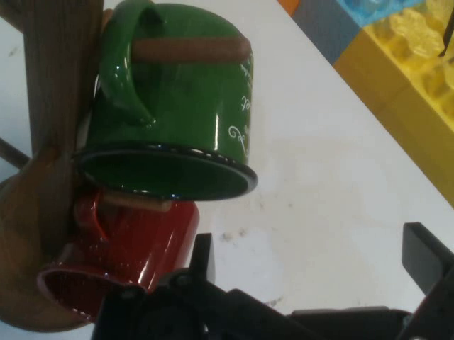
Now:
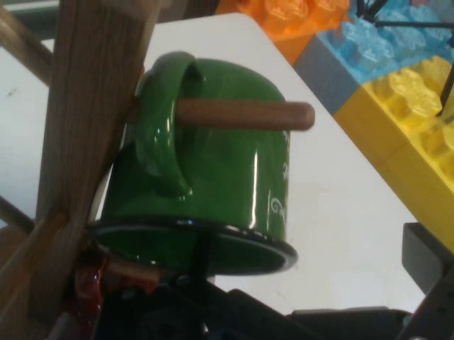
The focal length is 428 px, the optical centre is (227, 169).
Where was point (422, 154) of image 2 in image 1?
[423, 96]
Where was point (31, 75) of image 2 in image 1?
hidden
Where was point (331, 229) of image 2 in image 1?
[324, 169]
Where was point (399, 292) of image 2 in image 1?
[390, 226]
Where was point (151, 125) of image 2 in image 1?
[111, 63]
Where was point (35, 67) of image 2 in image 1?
[10, 18]
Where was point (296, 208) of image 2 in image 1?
[290, 151]
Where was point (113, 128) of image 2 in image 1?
[81, 68]
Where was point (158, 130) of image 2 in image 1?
[117, 67]
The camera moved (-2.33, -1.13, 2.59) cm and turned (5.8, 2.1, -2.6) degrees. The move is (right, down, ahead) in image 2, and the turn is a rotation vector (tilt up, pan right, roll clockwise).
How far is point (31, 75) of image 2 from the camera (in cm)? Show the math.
Same point in image 1: hidden, so can't triangulate
Estimated depth ≈ 46.2 cm
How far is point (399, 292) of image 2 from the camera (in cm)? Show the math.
Same point in image 1: (390, 226)
Lens distortion: small
Without the rotation = (390, 226) rotated by (-5.8, -2.1, 2.6) degrees = (372, 277)
Parallax in x = 372 - 399 = -27 px
Pixels from centre = 372 - 227 = 145 px
Depth = (focal length × move right - pixels from centre × move ahead) / parallax = (428 × (-2.33) - 145 × 2.59) / (-27) = (-997.24 - 375.55) / (-27) = -1372.79 / (-27) = 50.8 cm
